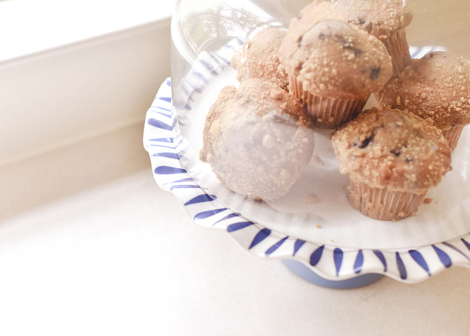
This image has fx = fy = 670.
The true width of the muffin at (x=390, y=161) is 7.6 centimetres.
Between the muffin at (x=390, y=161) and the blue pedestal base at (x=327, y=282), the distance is 13.8 centimetres.
